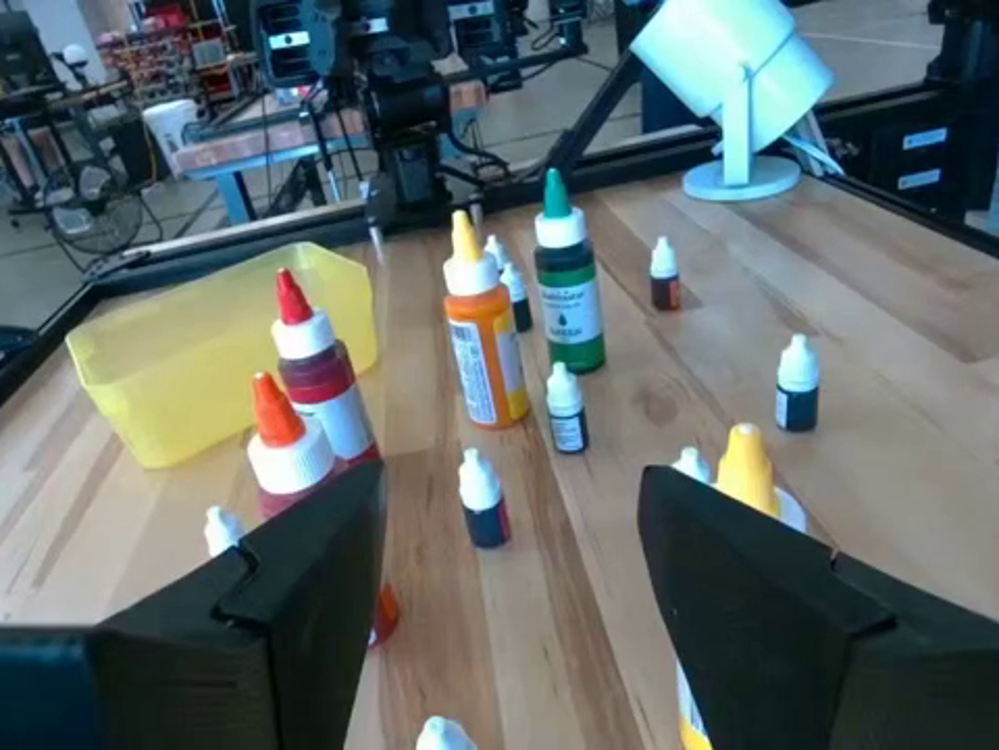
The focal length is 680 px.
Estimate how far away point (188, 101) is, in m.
3.893
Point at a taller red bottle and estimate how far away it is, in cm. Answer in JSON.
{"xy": [319, 382], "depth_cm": 30.8}
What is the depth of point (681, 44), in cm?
57.4
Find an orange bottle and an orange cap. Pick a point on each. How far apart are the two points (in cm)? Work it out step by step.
Orange bottle: pixel (481, 315), depth ≈ 34.8 cm
Orange cap: pixel (282, 428), depth ≈ 23.2 cm
Gap in the image plane ≈ 8.7 cm
Depth gap = 34.8 - 23.2 = 11.6 cm
Distance = √(gap in the image plane² + depth gap²) = √(8.7² + 11.6²) = 14.5 cm
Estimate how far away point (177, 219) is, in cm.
383.7
